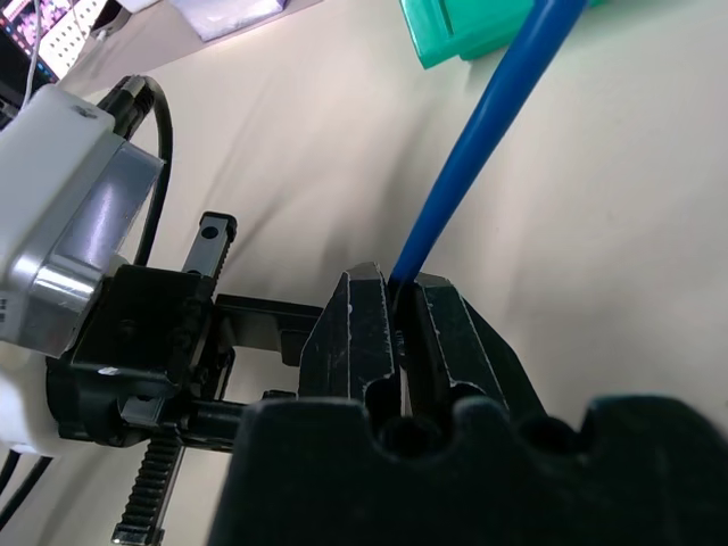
What distance separates the spot at (313, 135) from the camera? 10 inches.
Please give distance of the spot at (313, 135) from the spot at (661, 94). 7 inches.
distance the spot at (115, 162) and the spot at (397, 141) 6 inches.
Is the spot at (329, 216) less than 20 inches out from the lens? (yes/no) Yes.
depth check: the spot at (115, 162) beyond the spot at (612, 264)? (yes/no) No.
Of the spot at (698, 381) and the spot at (661, 94), is the latter farther from the camera? (yes/no) Yes.
